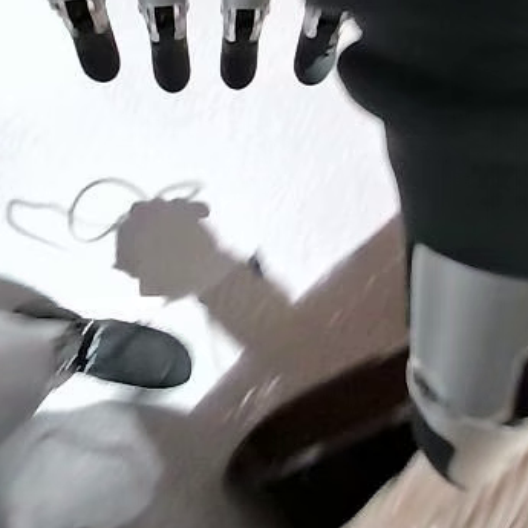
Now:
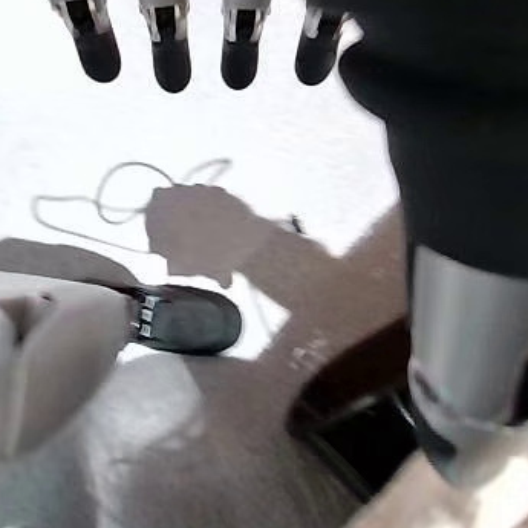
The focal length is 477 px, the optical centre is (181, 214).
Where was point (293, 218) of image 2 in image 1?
[258, 250]
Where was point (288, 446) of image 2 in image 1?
[229, 495]
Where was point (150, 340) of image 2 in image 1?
[97, 371]
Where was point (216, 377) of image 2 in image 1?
[163, 415]
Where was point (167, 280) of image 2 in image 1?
[121, 310]
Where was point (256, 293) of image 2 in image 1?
[212, 329]
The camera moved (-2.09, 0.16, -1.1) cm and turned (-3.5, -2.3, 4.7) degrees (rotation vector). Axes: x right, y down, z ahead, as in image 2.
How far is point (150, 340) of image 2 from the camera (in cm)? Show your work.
Match in image 1: (97, 371)
Lens distortion: small
Without the rotation = (97, 371) rotated by (3.5, 2.3, -4.7) degrees = (130, 344)
Parallax in x = 130 - 150 = -20 px
Pixels from centre = 130 - 181 = -51 px
Depth = (focal length × move right - pixels from centre × move ahead) / parallax = (477 × (-2.09) - (-51) × (-1.1)) / (-20) = (-996.93 - 56.1) / (-20) = -1053.03 / (-20) = 52.7 cm
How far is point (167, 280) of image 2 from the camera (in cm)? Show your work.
Match in image 1: (121, 310)
Lens distortion: small
Without the rotation = (121, 310) rotated by (3.5, 2.3, -4.7) degrees = (148, 283)
Parallax in x = 148 - 167 = -19 px
Pixels from centre = 148 - 181 = -33 px
Depth = (focal length × move right - pixels from centre × move ahead) / parallax = (477 × (-2.09) - (-33) × (-1.1)) / (-19) = (-996.93 - 36.3) / (-19) = -1033.23 / (-19) = 54.4 cm
